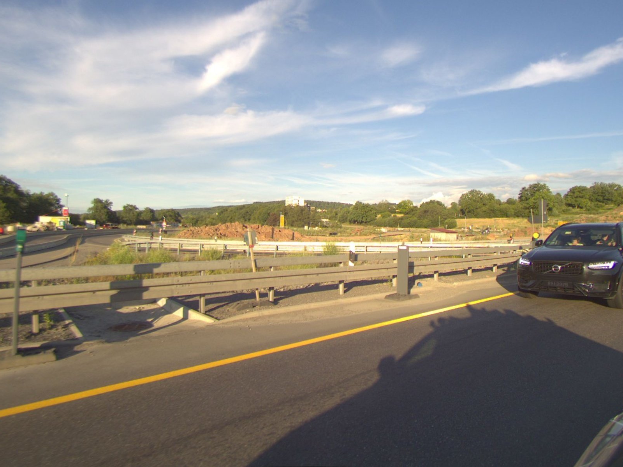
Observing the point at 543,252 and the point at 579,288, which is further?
the point at 543,252

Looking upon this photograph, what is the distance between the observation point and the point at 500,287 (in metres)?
10.3

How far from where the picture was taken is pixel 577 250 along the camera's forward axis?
26.3ft

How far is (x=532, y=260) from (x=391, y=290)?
314 cm

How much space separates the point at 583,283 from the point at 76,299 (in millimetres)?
8945

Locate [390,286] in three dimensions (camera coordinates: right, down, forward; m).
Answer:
(2.07, 1.33, 10.15)

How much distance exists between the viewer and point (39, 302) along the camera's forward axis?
17.3ft

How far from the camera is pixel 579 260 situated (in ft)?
25.5

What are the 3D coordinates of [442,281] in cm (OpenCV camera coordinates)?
(381, 133, 1124)

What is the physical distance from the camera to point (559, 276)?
8018 millimetres

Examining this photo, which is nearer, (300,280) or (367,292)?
(300,280)

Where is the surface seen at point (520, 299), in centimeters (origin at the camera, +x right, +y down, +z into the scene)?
(466, 140, 862)

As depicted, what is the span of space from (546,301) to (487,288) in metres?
1.89

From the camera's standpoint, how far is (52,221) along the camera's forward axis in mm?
79086

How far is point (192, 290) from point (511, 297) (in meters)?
7.00

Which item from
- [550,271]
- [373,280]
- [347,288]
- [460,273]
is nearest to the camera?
[550,271]

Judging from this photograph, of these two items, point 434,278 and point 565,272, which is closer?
point 565,272

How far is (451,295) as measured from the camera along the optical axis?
912 centimetres

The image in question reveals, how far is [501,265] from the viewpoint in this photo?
16.6 m

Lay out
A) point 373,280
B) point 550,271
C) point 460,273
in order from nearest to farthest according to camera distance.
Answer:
point 550,271 < point 373,280 < point 460,273

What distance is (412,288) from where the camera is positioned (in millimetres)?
9525

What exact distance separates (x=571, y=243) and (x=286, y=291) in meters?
6.77

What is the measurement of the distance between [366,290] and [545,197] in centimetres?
2010
